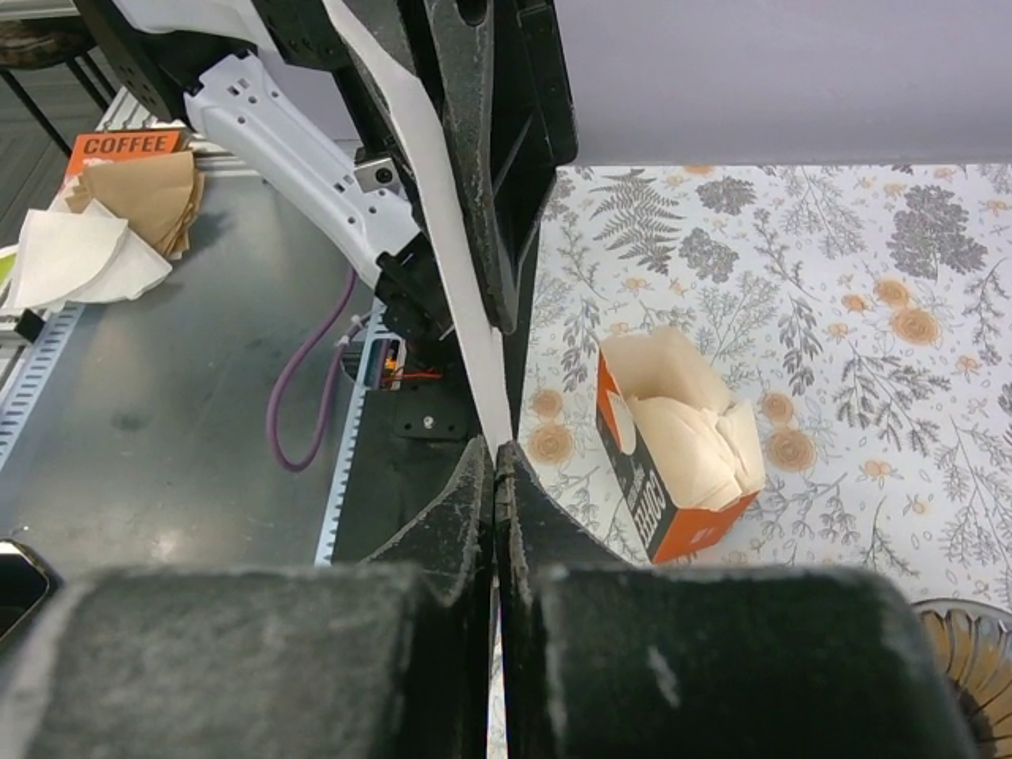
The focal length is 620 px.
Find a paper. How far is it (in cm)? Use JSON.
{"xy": [65, 249], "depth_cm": 66.7}
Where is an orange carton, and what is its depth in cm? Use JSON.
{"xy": [680, 438], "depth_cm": 43.3}
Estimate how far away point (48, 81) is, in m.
2.295
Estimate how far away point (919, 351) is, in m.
0.553
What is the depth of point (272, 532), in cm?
53.0
